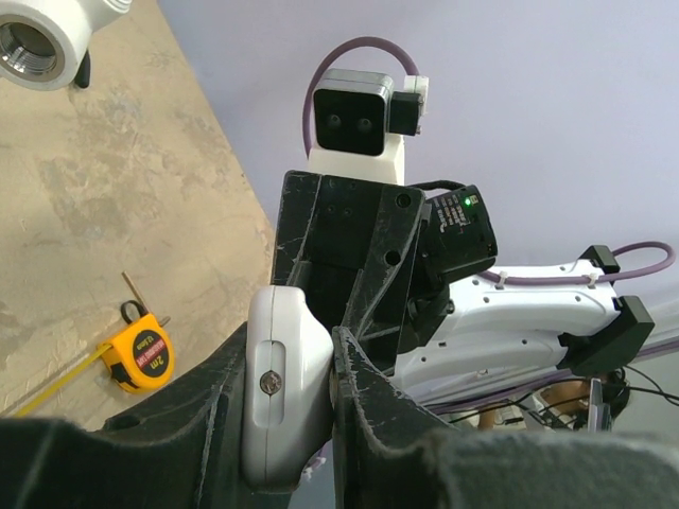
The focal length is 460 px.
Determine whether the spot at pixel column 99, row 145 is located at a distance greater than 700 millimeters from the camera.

No

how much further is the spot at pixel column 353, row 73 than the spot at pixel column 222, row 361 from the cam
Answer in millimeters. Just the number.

158

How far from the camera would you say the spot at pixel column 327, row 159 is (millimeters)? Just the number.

271

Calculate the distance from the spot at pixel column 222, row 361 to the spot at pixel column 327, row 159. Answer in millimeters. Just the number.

188

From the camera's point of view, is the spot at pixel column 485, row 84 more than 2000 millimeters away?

No

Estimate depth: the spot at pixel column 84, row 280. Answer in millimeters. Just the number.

356

